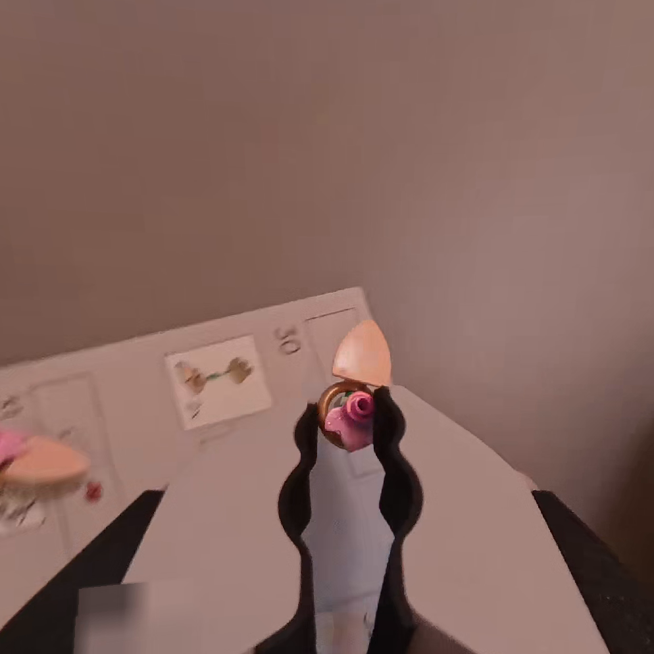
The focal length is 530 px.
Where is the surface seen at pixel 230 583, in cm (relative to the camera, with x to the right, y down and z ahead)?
(-1.4, 3.7, 7.1)

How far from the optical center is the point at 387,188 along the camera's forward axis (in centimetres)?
20.2

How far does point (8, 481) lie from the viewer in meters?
0.15

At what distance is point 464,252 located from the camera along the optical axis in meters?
0.20

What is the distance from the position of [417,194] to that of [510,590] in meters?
0.16

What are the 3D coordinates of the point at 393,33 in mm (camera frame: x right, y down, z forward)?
(27, -104, 227)

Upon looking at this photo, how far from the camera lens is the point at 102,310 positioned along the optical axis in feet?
0.58

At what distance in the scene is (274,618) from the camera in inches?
2.54

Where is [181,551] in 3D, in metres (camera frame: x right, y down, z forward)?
(-0.022, 0.035, 0.077)

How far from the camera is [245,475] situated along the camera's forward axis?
0.309ft

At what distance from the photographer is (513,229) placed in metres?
0.20

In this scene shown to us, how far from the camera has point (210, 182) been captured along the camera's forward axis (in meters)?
0.20

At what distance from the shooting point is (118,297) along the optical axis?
7.05 inches
